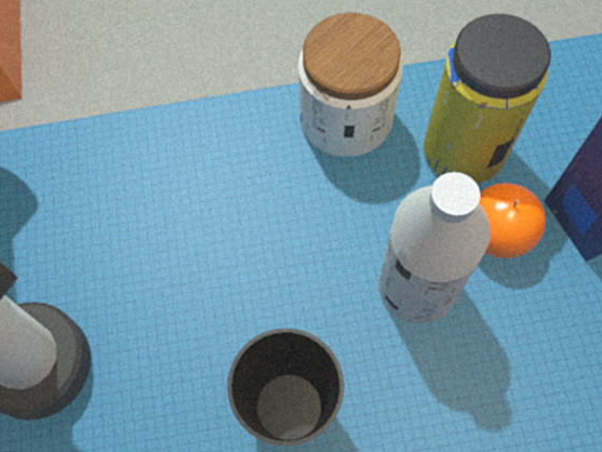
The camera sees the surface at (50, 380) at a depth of 570 mm.
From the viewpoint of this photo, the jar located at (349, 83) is 591 mm away.
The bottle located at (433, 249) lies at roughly 495 mm from the camera.
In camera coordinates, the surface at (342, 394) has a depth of 506 mm.
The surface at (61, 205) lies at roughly 670 mm from the camera.
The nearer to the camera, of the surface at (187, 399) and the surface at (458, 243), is the surface at (458, 243).
